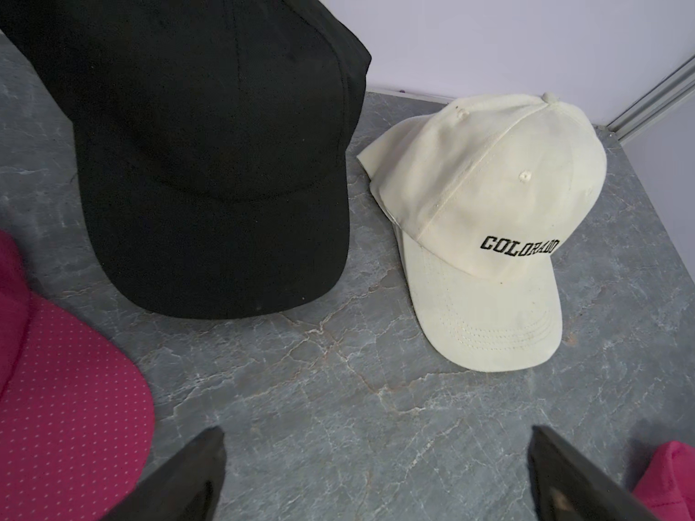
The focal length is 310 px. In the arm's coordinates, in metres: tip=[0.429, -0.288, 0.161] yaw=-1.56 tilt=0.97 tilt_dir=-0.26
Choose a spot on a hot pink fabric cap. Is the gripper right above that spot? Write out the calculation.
Hot pink fabric cap: at (41, 419)
Going straight down, the gripper lands at: (296, 435)
Offset right in the picture: about -0.140 m
Offset up in the picture: about 0.010 m
Picture right, in the arm's axes = (cos(yaw), sin(yaw)) = (cos(-1.56), sin(-1.56)) = (0.011, -1.000)
Picture up, in the arm's axes = (-sin(yaw), cos(yaw)) = (1.000, 0.011)
Move = offset right * picture right + offset up * picture up = -0.140 * (0.011, -1.000) + 0.010 * (1.000, 0.011) = (0.008, 0.140) m
New position = tip + move = (0.429, -0.288) + (0.008, 0.140) = (0.437, -0.148) m
Length of the move = sqrt(0.008^2 + 0.140^2) = 0.140 m
Lined up (within 0.02 m)? 0.140 >= 0.02, so no
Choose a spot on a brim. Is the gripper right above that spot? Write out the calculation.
Brim: at (492, 324)
Going straight down, the gripper lands at: (296, 435)
Offset right in the picture: about 0.162 m
Offset up in the picture: about 0.083 m
Picture right, in the arm's axes = (cos(yaw), sin(yaw)) = (cos(-1.56), sin(-1.56)) = (0.011, -1.000)
Picture up, in the arm's axes = (-sin(yaw), cos(yaw)) = (1.000, 0.011)
Move = offset right * picture right + offset up * picture up = 0.162 * (0.011, -1.000) + 0.083 * (1.000, 0.011) = (0.085, -0.161) m
New position = tip + move = (0.429, -0.288) + (0.085, -0.161) = (0.514, -0.449) m
Length of the move = sqrt(0.085^2 + (-0.161)^2) = 0.182 m
Lined up (within 0.02 m)? 0.182 >= 0.02, so no
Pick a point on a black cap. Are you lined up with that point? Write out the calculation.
Black cap: at (208, 96)
Going straight down, the gripper lands at: (296, 435)
Offset right in the picture: about -0.078 m
Offset up in the picture: about 0.154 m
Picture right, in the arm's axes = (cos(yaw), sin(yaw)) = (cos(-1.56), sin(-1.56)) = (0.011, -1.000)
Picture up, in the arm's axes = (-sin(yaw), cos(yaw)) = (1.000, 0.011)
Move = offset right * picture right + offset up * picture up = -0.078 * (0.011, -1.000) + 0.154 * (1.000, 0.011) = (0.153, 0.080) m
New position = tip + move = (0.429, -0.288) + (0.153, 0.080) = (0.582, -0.208) m
Length of the move = sqrt(0.153^2 + 0.080^2) = 0.173 m
Lined up (within 0.02 m)? 0.173 >= 0.02, so no
